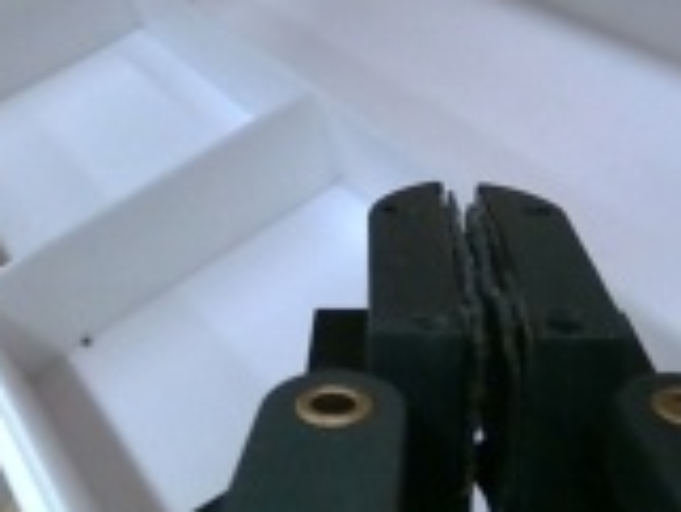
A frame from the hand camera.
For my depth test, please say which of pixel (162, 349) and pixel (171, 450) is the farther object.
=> Pixel (162, 349)
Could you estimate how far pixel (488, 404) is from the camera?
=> 8.0 cm
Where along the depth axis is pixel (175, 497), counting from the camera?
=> 13.7 cm
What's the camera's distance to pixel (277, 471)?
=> 6.4 cm
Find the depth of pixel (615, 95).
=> 19.1 cm
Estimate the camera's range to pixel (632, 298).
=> 14.0 cm
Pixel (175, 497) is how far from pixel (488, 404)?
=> 7.1 cm
